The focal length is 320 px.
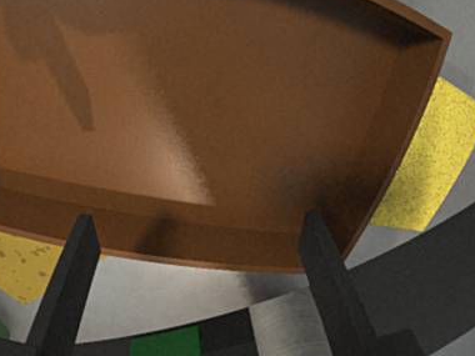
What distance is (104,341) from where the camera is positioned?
179.5 cm

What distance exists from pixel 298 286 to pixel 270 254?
8.7cm

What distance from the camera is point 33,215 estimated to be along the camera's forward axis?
0.15 m

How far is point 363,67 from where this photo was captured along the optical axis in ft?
0.53

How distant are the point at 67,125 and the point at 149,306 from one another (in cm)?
16.7

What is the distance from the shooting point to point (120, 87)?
14.5 cm

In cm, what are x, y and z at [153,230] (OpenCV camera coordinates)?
(-4.9, 3.1, 18.1)

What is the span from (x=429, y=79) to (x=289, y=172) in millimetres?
95

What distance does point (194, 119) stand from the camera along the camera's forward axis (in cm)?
16.1

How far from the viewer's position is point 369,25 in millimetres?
148

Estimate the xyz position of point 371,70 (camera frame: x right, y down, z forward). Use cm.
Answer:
(7.7, -5.8, 16.2)

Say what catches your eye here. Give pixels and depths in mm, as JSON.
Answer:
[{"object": "sponge", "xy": [432, 159], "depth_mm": 178}, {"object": "tray", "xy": [164, 86], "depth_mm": 149}]

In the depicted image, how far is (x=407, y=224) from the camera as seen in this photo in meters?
0.20

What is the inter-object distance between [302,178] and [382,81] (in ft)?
0.24

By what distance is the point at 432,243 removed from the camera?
70.29 inches
